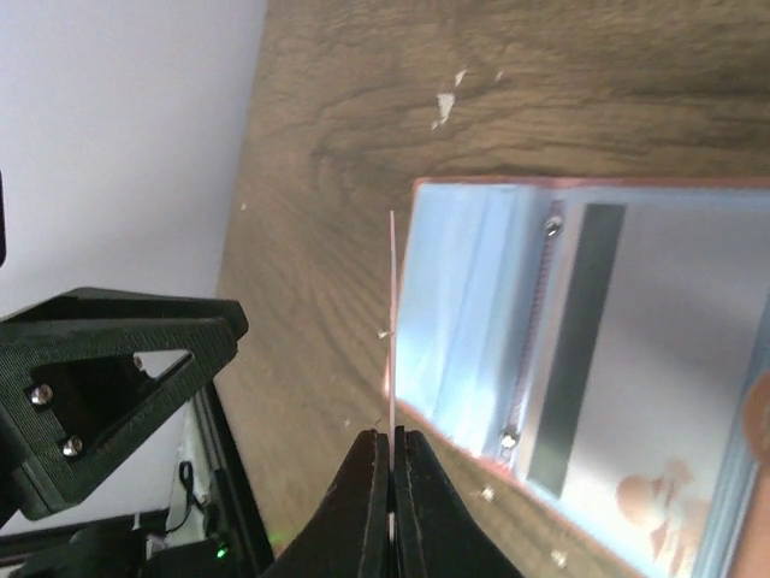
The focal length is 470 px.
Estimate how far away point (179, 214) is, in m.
0.563
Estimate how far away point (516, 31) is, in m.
0.178
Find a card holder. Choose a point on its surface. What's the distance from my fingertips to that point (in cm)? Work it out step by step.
Where the fingertips would meet: pixel (390, 458), depth: about 9.5 cm
Card holder: pixel (584, 319), depth: about 13.4 cm
Ahead = object depth - fingertip depth = 13.4 - 9.5 = 3.9 cm
Right of the fingertips: about 5.6 cm
Down from the fingertips: about -2.6 cm
Total distance = sqrt(ahead^2 + right^2 + down^2) = sqrt(3.9^2 + 5.6^2 + (-2.6)^2) = 7.3 cm
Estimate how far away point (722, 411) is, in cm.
10.2
